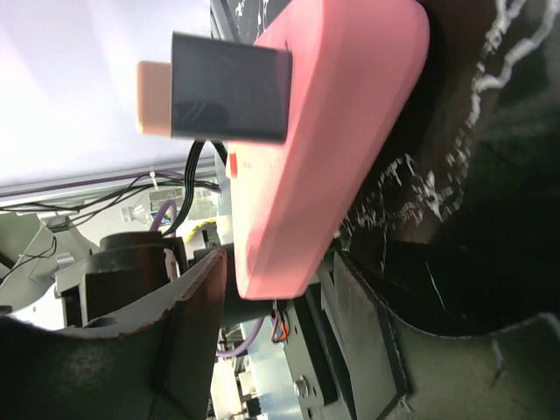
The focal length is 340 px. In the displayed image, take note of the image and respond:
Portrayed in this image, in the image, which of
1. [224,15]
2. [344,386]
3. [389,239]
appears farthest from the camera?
[224,15]

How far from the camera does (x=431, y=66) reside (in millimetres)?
92

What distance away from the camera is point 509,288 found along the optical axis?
0.081m

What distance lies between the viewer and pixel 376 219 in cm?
13.2

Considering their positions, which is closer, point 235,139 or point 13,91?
point 235,139

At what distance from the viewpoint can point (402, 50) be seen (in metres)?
0.083

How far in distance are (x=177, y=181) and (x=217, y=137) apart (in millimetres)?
548

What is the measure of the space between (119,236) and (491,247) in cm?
21.1

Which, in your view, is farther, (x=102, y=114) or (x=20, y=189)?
(x=20, y=189)

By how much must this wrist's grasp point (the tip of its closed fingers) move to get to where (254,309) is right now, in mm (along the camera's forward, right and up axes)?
(104, -20, -51)

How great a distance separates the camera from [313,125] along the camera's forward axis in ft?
0.311

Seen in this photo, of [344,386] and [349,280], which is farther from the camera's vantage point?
[344,386]

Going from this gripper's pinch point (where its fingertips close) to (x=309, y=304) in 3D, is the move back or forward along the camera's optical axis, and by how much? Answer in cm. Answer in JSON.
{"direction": "forward", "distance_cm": 8.1}

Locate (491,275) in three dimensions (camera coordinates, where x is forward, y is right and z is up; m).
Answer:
(0.085, 0.052, -0.015)

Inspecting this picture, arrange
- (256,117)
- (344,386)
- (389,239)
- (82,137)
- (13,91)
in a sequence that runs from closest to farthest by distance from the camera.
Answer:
(256,117) → (389,239) → (344,386) → (13,91) → (82,137)

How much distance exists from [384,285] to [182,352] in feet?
0.194

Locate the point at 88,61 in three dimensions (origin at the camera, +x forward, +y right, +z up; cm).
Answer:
(40.4, -23.2, 18.1)

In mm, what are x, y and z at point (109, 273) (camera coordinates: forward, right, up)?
(206, -105, -36)

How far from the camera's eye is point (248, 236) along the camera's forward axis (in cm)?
14.9

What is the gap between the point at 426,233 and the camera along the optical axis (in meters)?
0.106

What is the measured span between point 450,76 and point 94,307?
0.216 meters

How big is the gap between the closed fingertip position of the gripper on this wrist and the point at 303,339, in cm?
10.1

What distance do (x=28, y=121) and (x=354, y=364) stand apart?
53.1 centimetres

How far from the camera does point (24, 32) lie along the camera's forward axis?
35.7 centimetres

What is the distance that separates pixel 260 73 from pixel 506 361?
8.7cm

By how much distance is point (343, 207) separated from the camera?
122 millimetres

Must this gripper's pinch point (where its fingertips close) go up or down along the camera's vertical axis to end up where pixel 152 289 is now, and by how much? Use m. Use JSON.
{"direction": "down", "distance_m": 0.027}
